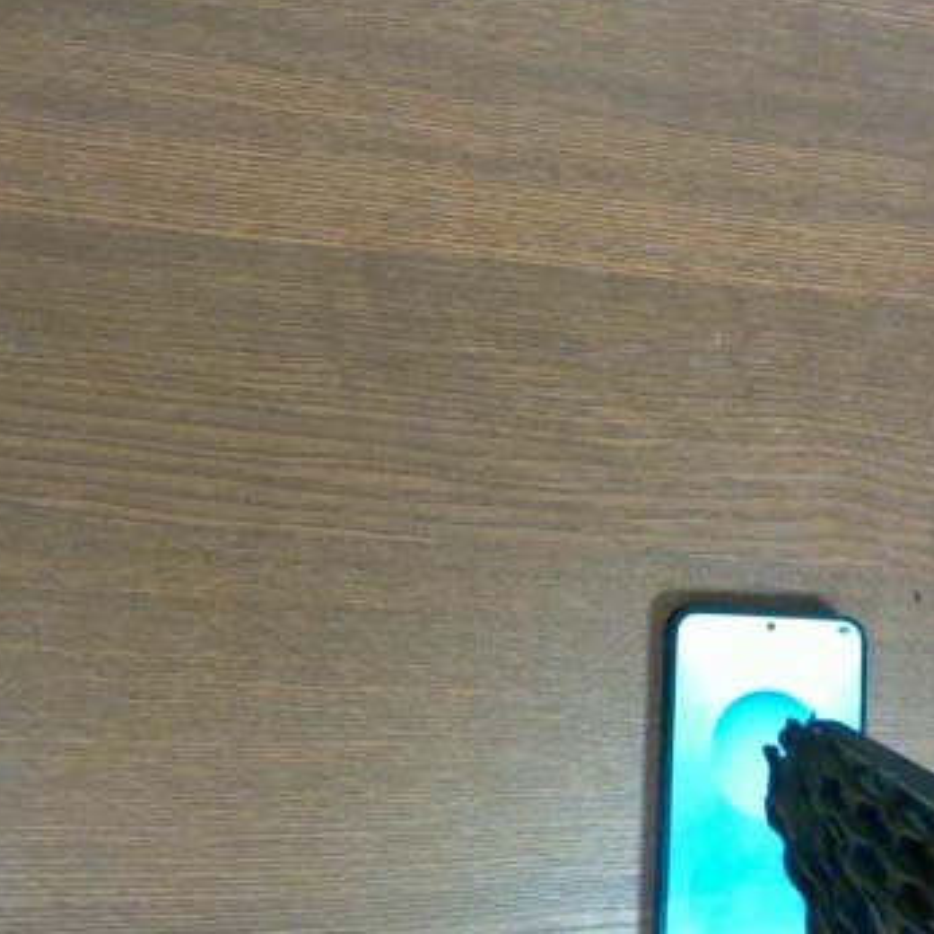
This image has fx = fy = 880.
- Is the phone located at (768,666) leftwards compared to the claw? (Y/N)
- N
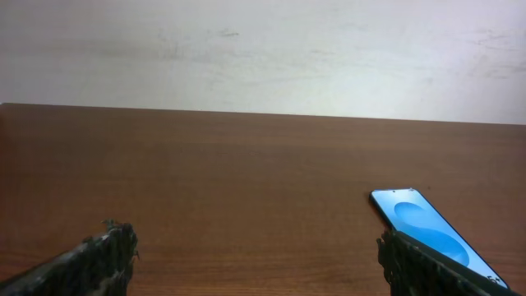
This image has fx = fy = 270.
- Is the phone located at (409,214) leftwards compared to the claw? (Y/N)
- N
